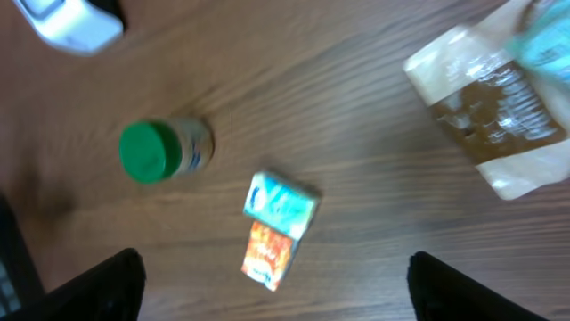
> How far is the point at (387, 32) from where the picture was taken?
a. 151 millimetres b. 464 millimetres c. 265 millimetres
c
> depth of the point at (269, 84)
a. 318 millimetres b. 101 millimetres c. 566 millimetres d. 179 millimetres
a
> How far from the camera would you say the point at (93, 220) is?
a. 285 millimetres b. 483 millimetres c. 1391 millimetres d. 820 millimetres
b
